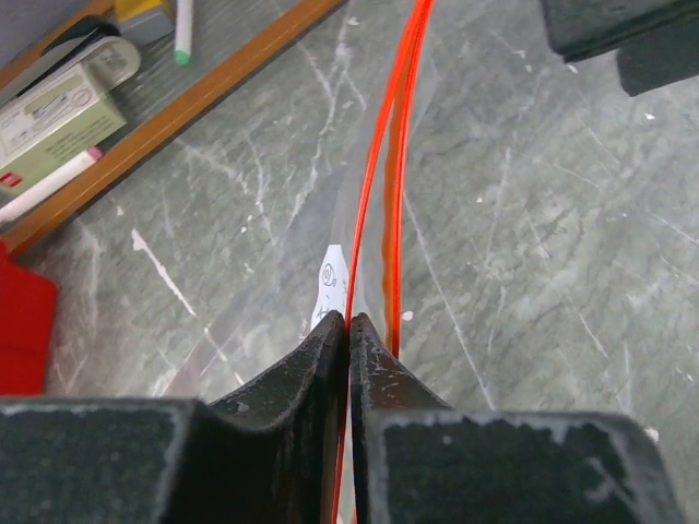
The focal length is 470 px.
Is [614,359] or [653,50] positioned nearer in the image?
[653,50]

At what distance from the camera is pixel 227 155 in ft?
1.301

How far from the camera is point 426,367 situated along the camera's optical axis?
0.306 metres

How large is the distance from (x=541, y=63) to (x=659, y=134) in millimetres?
102

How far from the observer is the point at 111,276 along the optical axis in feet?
1.258

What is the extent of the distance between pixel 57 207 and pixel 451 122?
32.2cm

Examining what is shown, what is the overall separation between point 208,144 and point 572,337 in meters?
0.321

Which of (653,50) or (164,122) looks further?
(164,122)

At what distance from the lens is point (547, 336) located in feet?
0.968

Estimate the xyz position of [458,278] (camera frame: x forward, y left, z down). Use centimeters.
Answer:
(32.0, -7.4, 1.2)

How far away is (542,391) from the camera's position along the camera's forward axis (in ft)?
0.937

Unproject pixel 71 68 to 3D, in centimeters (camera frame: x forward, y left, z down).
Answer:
(39.4, 22.9, -16.0)

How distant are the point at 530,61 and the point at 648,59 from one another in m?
0.270

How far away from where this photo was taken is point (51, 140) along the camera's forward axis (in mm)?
375

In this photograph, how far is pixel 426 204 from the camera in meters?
0.342

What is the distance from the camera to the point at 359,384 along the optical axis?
88 mm

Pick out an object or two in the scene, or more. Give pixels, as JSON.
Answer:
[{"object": "clear zip-top bag", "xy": [332, 278]}]

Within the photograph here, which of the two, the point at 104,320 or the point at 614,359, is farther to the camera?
the point at 104,320
